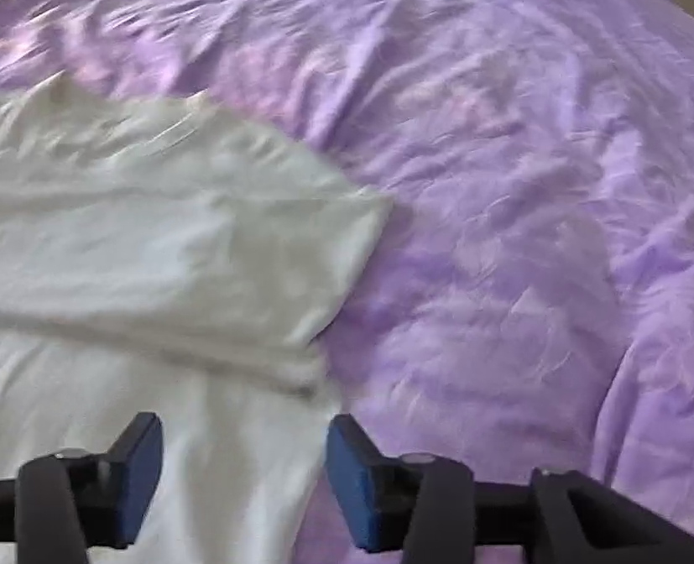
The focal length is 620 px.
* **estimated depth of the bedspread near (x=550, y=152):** 62.0cm
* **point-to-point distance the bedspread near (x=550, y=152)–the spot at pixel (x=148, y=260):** 41.2cm
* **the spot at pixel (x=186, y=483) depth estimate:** 35.9cm
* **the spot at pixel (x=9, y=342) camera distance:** 40.4cm
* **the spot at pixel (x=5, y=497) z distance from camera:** 7.8cm
